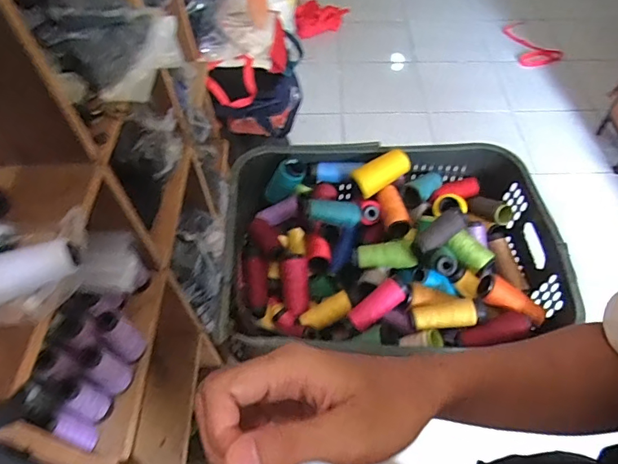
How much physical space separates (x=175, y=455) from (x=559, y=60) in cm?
233.3

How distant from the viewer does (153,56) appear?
76.7 centimetres

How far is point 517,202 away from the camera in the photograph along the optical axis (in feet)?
2.71

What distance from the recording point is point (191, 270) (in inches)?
42.08

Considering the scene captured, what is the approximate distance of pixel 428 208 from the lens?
2.815ft

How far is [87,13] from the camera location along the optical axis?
689 mm

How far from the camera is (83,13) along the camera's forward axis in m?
0.69

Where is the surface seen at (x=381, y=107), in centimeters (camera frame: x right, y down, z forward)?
(42.9, -73.7, 262.3)

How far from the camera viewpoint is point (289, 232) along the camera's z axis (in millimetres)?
843

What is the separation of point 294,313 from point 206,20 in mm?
846

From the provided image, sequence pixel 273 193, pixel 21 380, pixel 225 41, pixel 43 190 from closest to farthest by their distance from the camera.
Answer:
1. pixel 21 380
2. pixel 43 190
3. pixel 273 193
4. pixel 225 41

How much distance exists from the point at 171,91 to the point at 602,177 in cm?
165.9

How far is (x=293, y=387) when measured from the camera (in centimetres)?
22.6

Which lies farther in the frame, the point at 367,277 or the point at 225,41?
the point at 225,41

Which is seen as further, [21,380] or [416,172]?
[416,172]

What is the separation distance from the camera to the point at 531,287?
76.6 cm

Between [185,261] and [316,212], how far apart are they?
16.89 inches

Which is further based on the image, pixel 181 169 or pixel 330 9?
pixel 330 9

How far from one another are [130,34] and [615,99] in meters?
1.73

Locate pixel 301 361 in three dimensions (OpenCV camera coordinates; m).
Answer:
(-0.003, 0.064, 0.228)

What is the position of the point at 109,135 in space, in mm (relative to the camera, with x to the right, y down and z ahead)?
(-291, -141, 672)

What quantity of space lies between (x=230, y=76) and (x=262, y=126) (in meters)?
0.25

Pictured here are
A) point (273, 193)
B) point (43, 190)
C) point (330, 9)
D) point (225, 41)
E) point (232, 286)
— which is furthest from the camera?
point (330, 9)
